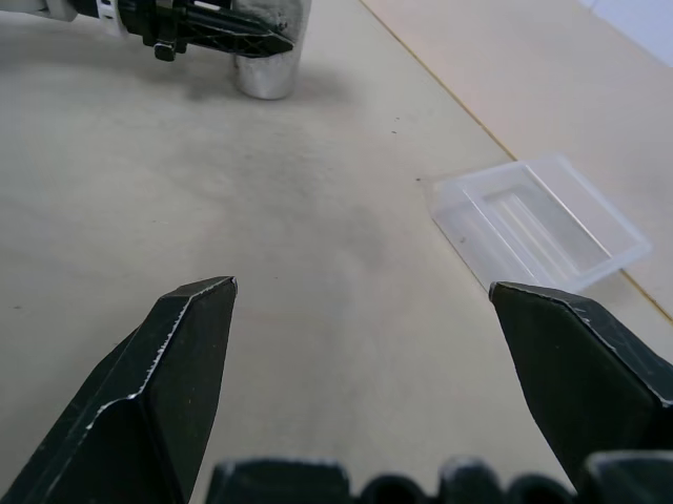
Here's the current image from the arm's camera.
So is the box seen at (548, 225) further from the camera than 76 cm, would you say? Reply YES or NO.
NO
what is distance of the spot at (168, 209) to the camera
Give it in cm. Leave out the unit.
24.0
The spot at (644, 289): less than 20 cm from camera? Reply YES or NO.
NO
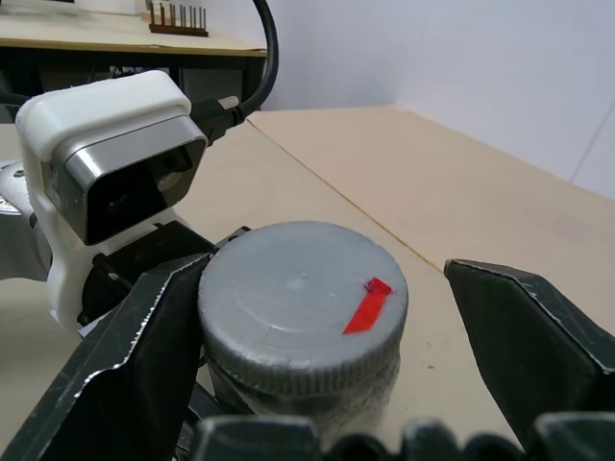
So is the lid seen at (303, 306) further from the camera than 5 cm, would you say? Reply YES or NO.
YES
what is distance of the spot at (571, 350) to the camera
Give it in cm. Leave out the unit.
6.0
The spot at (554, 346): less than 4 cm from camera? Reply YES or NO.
NO
